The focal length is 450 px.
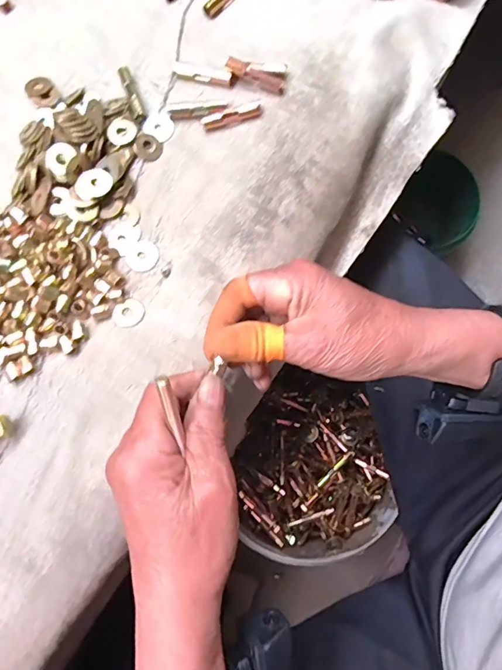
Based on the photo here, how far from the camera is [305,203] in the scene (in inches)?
13.20

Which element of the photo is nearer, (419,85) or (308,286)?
(308,286)

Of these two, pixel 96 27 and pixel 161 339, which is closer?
pixel 161 339

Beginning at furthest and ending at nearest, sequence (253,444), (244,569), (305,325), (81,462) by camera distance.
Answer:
(244,569) → (253,444) → (81,462) → (305,325)

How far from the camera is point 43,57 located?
359mm

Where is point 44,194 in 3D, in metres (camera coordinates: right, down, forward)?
(-0.149, -0.102, 0.323)

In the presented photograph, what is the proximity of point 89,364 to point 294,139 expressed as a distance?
0.225 meters

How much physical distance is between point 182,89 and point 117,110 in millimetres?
53

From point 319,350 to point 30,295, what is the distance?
0.197 meters

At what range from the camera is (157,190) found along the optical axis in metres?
0.337

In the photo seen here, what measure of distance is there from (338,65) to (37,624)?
44.2 centimetres

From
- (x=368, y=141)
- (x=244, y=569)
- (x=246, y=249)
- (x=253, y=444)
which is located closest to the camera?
(x=246, y=249)

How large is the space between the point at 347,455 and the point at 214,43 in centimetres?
46.2

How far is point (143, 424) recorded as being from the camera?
0.755ft

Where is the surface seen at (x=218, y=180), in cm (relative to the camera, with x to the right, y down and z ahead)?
(-2.5, -11.7, 33.7)

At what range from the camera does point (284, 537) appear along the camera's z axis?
1.801 feet

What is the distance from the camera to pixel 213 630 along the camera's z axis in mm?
224

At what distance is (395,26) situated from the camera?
0.358 m

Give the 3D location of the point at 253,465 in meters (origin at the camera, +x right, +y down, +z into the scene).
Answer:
(0.003, 0.163, 0.560)

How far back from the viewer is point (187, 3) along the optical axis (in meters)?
0.375

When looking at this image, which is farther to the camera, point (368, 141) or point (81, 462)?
point (368, 141)

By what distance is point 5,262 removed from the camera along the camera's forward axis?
11.91 inches

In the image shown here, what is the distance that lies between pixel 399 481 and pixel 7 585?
13.98 inches
